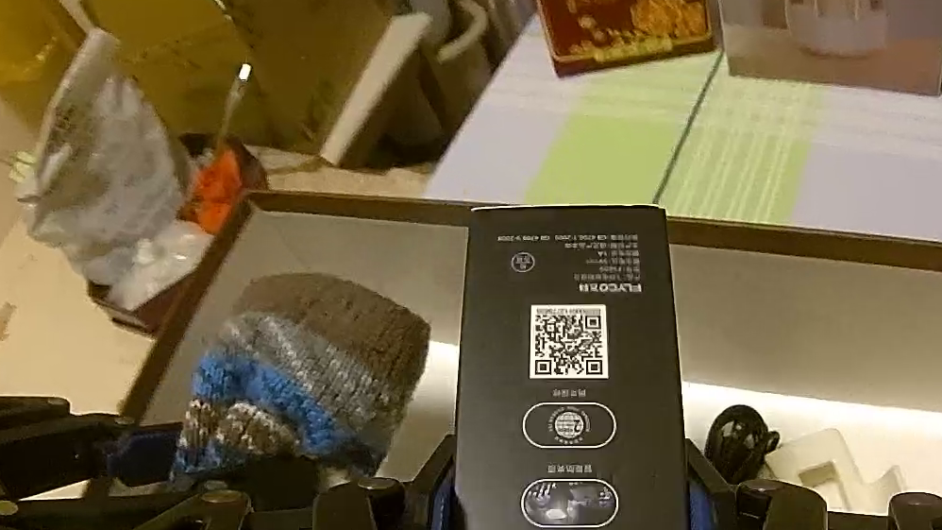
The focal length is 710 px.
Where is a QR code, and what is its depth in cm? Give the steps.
Location: (566, 345)
Edge pixels: (530, 342), (607, 341)
Size in pixels = sqrt((607 - 530)**2 + (342 - 341)**2) = 77 px
Actual size ~ 1.4 cm
Depth = focal length * actual size / size in pixels = 710 * 1.4 / 77 = 12.9 cm
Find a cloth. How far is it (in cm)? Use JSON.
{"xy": [314, 366], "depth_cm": 20.3}
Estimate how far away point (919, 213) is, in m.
0.335
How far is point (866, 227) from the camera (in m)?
0.339
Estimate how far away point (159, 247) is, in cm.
82.8
